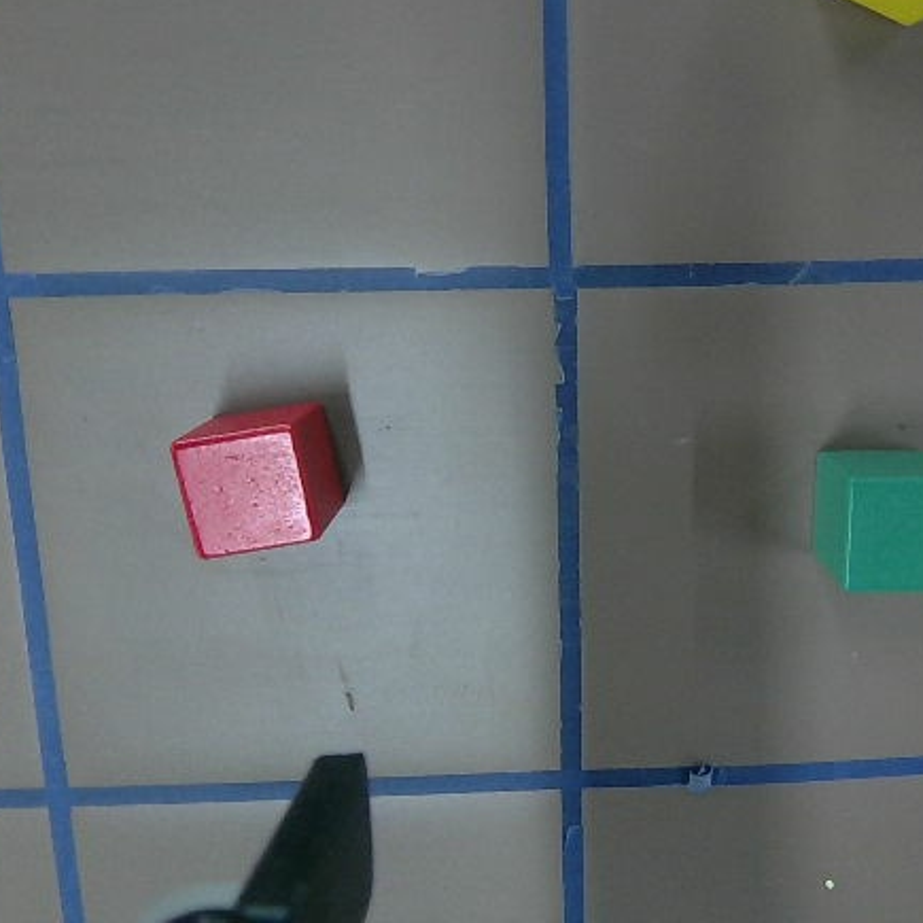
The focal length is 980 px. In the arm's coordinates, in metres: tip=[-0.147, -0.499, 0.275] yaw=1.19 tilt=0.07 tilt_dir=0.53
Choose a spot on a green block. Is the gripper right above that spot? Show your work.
Green block: pixel (887, 503)
Going straight down, the gripper lands at: (584, 449)
Offset right in the picture ≈ 0.121 m
Offset up in the picture ≈ -0.017 m
Picture right, in the arm's axes = (cos(yaw), sin(yaw)) = (cos(1.19), sin(1.19)) = (0.372, 0.928)
Picture up, in the arm's axes = (-sin(yaw), cos(yaw)) = (-0.928, 0.372)
Move = offset right × picture right + offset up × picture up = 0.121 × (0.372, 0.928) + (-0.017) × (-0.928, 0.372) = (0.061, 0.106) m
New position = tip + move = (-0.147, -0.499) + (0.061, 0.106) = (-0.086, -0.393) m
Distance to move = √(0.061² + 0.106²) = 0.122 m
Lined up (within 0.02 m)? 0.122 ≥ 0.02, so no
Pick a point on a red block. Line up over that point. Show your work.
Red block: pixel (262, 482)
Going straight down, the gripper lands at: (584, 449)
Offset right in the picture ≈ -0.128 m
Offset up in the picture ≈ -0.001 m
Picture right, in the arm's axes = (cos(yaw), sin(yaw)) = (cos(1.19), sin(1.19)) = (0.372, 0.928)
Picture up, in the arm's axes = (-sin(yaw), cos(yaw)) = (-0.928, 0.372)
Move = offset right × picture right + offset up × picture up = -0.128 × (0.372, 0.928) + (-0.001) × (-0.928, 0.372) = (-0.047, -0.119) m
New position = tip + move = (-0.147, -0.499) + (-0.047, -0.119) = (-0.194, -0.618) m
Distance to move = √((-0.047)² + (-0.119)²) = 0.128 m
Lined up already (within 0.02 m)? 0.128 ≥ 0.02, so no
